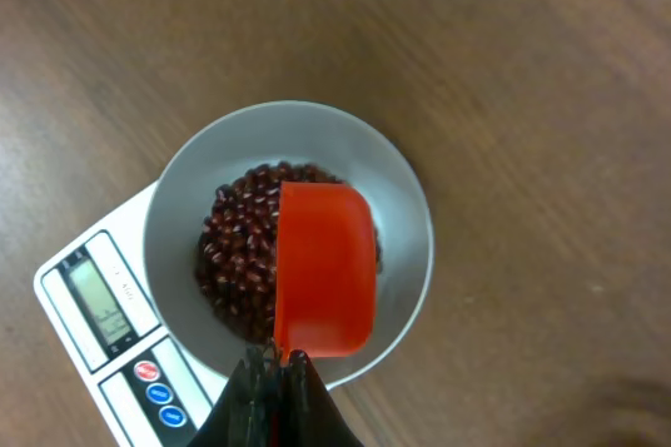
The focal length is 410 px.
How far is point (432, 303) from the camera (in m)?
0.240
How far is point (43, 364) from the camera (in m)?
0.255
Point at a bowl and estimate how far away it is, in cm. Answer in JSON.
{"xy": [294, 132], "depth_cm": 19.1}
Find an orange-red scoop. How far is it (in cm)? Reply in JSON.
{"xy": [326, 227], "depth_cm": 11.0}
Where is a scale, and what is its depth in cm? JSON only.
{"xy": [155, 391], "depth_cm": 22.7}
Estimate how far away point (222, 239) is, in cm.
20.0
